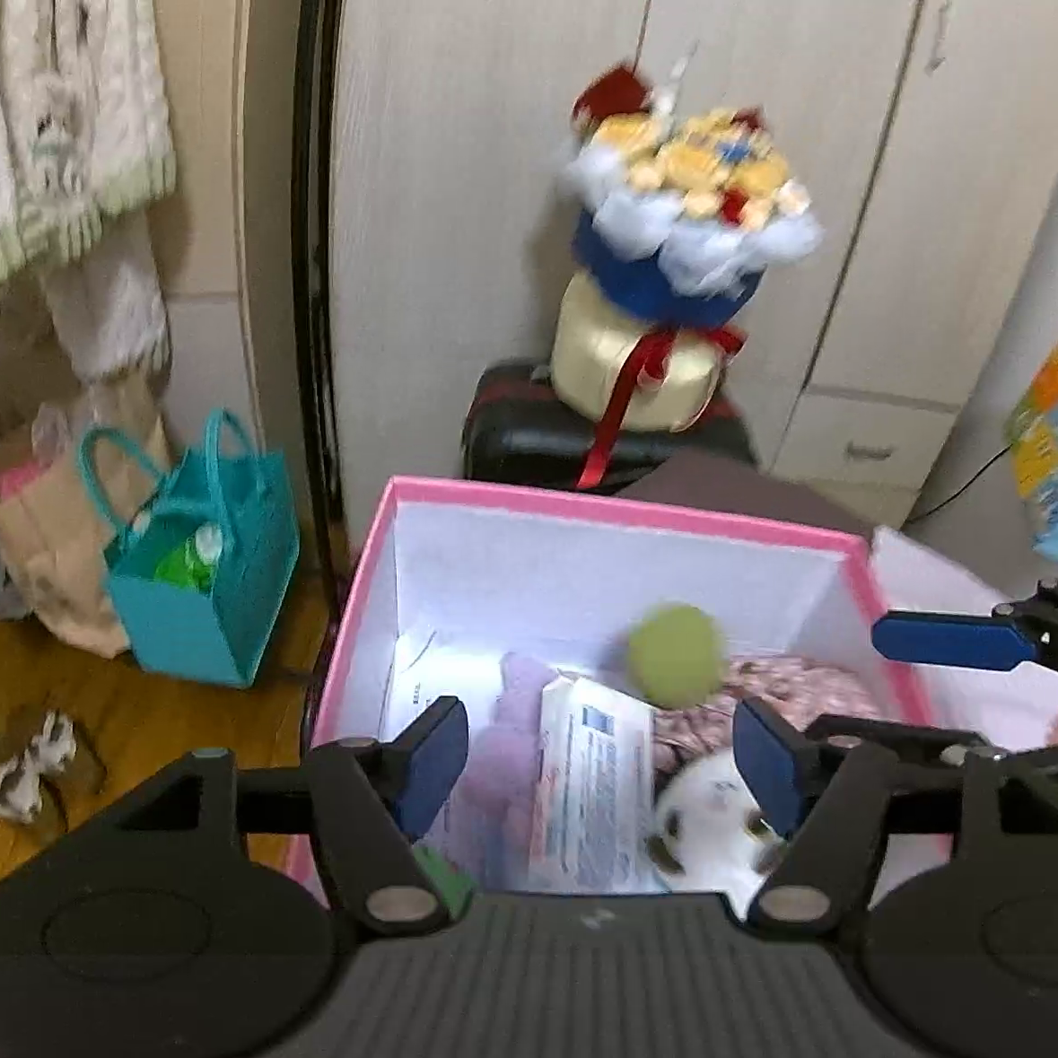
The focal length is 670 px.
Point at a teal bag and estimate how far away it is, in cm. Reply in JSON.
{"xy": [214, 633], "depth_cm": 71.9}
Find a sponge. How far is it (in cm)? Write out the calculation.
Location: (673, 650)
Endpoints: (628, 663), (722, 649)
Size in the image = sqrt((722 - 628)^2 + (663 - 649)^2) = 95 px
True size ≈ 4.0 cm
Depth = focal length * true size / size in the image = 670 * 4.0 / 95 = 28.2 cm
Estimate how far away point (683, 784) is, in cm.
22.2
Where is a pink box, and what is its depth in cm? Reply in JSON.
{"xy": [468, 572], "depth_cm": 29.1}
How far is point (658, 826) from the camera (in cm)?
22.0
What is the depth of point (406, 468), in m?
1.003
